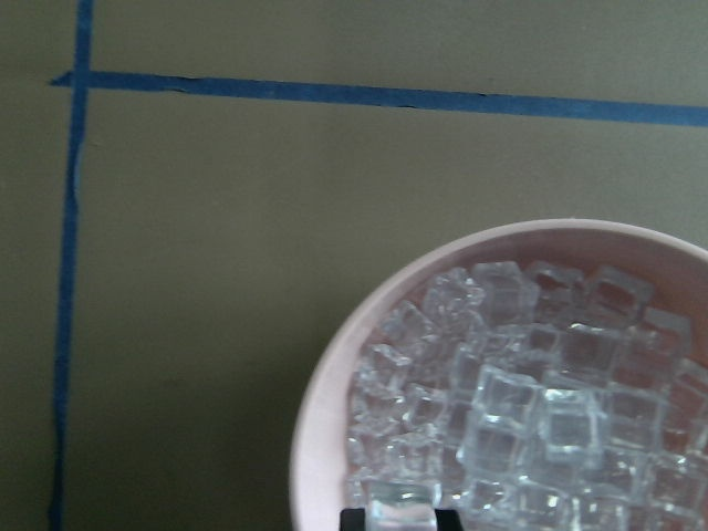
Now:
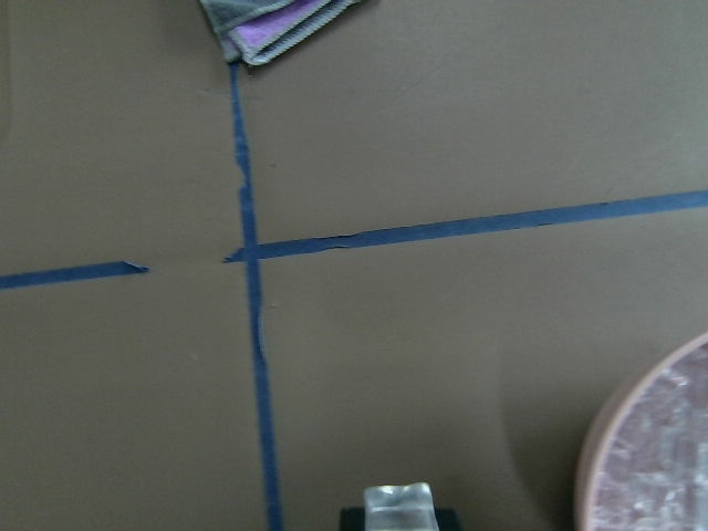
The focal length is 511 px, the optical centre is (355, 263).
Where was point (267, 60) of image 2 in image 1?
out of view
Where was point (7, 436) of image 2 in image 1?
out of view
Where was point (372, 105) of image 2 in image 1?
out of view
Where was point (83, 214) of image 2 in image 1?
out of view
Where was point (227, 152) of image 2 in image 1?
out of view
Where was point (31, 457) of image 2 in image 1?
out of view
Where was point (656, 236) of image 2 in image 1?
[567, 143]
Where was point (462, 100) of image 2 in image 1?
out of view
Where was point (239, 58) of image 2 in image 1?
out of view
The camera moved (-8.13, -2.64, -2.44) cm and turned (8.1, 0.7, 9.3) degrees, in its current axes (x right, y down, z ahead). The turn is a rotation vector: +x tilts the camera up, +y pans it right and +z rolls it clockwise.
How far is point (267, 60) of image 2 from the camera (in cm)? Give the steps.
In image 1: out of view, so can't triangulate
Estimated depth ~ 35.1 cm
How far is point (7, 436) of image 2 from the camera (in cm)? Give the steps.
In image 1: out of view, so can't triangulate
Estimated depth ~ 35.6 cm
